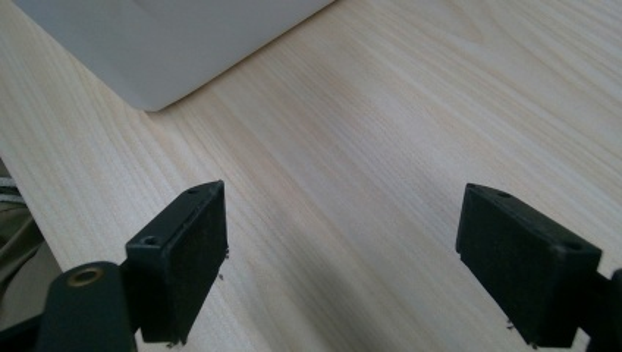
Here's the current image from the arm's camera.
Q1. What's the length of the vector from pixel (360, 307) to pixel (43, 44) in cm? Just the number.
A1. 23

Q2. Please tell me the depth of pixel (319, 241) as seen from the camera. Give it in cm. Just the number.
A2. 14

Q3. Depth check: which is nearer the camera, pixel (561, 277) or pixel (192, 176)?
A3. pixel (561, 277)

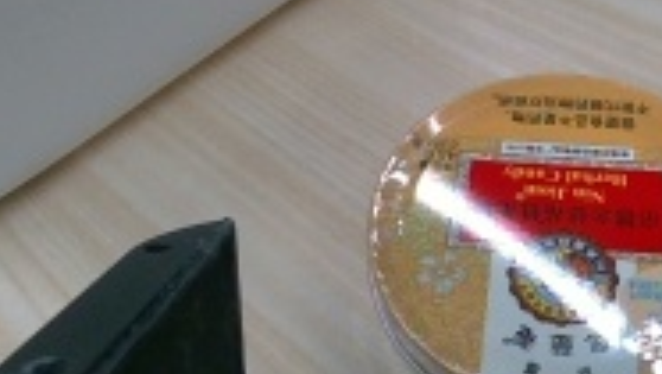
Q4. What's the length of the vector from pixel (631, 325) to pixel (368, 76) in cm? Just the number.
A4. 10

Q5. Please tell me the depth of pixel (460, 308) as seen from the camera. Give it in cm. Just the number.
A5. 12

Q6. Depth check: which is nearer the camera, pixel (350, 204) or pixel (485, 112)?
A6. pixel (485, 112)

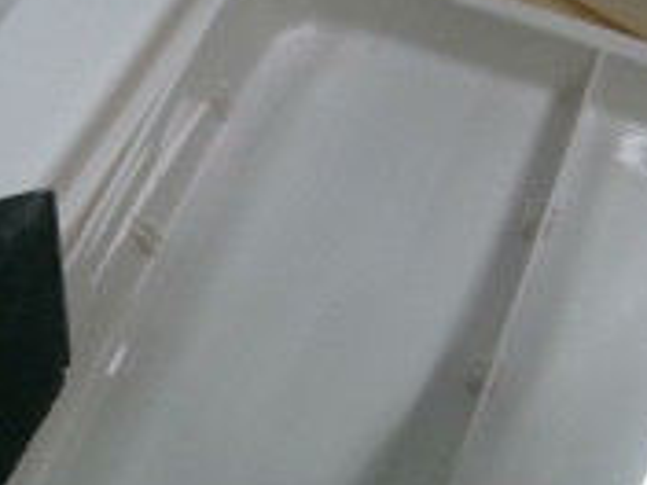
Q7. What's the length of the vector from pixel (428, 181) to pixel (634, 365) in cm? Just the number.
A7. 6

Q8. Please tell me the depth of pixel (288, 413) as seen from the camera. Give it in cm. Just the number.
A8. 18

